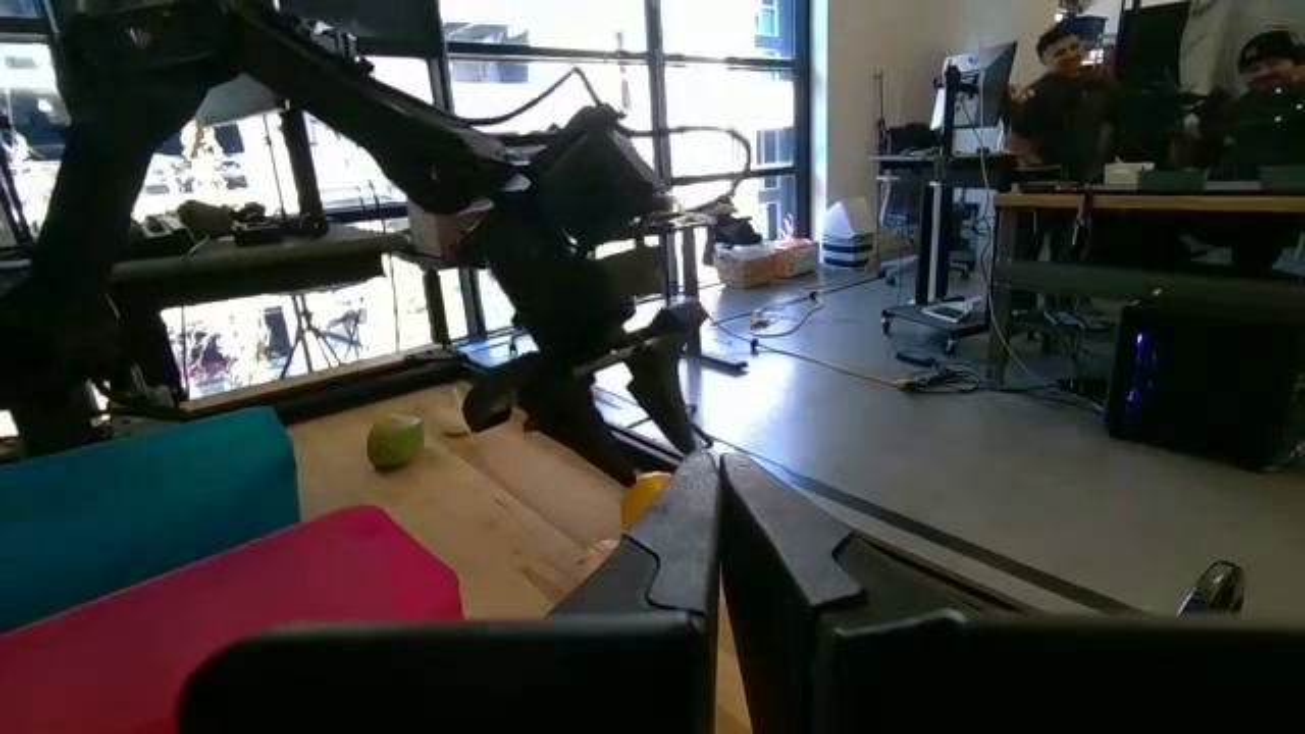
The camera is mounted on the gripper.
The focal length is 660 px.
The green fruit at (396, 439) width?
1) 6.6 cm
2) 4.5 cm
2) 4.5 cm
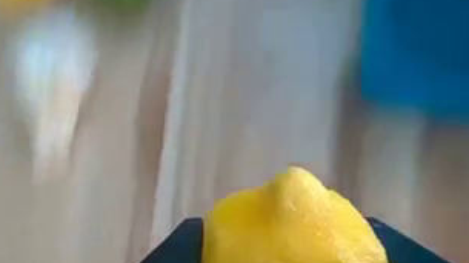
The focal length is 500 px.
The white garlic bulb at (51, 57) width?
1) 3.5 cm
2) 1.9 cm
1) 3.5 cm
